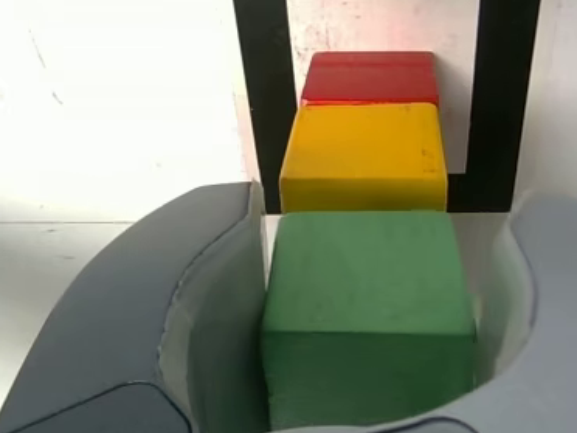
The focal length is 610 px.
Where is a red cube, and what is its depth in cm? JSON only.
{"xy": [340, 76], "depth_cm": 19.0}
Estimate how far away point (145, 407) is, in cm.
7.3
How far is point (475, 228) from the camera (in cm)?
24.2
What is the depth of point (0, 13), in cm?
22.0
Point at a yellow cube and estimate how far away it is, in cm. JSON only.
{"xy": [366, 157], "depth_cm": 15.2}
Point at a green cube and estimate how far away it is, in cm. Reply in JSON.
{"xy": [366, 322], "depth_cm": 11.0}
